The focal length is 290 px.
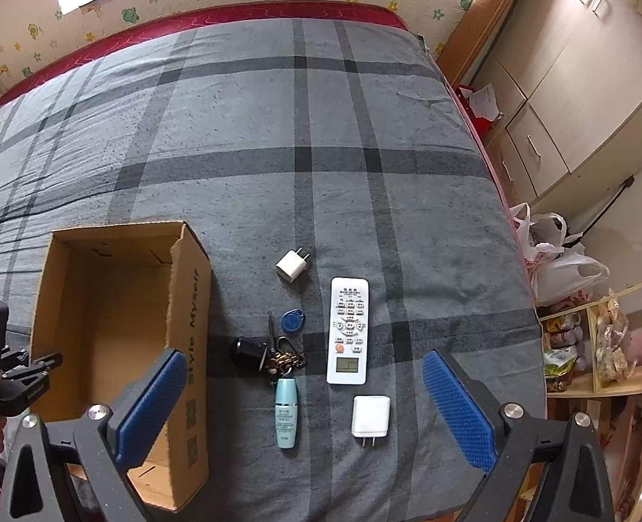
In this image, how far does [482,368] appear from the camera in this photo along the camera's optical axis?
343 millimetres

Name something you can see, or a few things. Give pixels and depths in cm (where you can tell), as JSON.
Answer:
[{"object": "small white plug", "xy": [292, 264], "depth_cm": 36.4}, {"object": "teal bottle", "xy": [287, 413], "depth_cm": 29.9}, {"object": "white remote", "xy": [348, 331], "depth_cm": 34.5}, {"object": "blue key fob", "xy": [292, 319], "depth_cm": 35.5}, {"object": "wooden shelf", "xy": [627, 384]}, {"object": "white charger", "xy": [370, 415], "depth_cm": 30.5}]

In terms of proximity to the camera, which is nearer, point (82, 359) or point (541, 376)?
point (82, 359)

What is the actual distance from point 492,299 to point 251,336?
1.151ft

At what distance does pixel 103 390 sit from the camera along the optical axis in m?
0.288

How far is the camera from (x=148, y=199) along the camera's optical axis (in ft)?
1.306

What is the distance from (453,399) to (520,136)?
49.70 inches

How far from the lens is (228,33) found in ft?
1.834

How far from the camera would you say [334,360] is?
1.096 ft

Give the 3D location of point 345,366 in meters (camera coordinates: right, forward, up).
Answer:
(0.031, 0.332, -0.128)

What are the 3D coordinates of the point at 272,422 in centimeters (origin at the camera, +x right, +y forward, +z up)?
(-5.7, 30.8, -19.6)

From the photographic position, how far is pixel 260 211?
408mm

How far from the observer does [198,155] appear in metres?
0.435

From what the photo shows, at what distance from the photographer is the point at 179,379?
10.4 centimetres

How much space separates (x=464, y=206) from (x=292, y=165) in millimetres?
294

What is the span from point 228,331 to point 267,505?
0.239 metres

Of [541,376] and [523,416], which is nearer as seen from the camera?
[523,416]

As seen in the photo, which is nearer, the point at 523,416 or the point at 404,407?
the point at 523,416
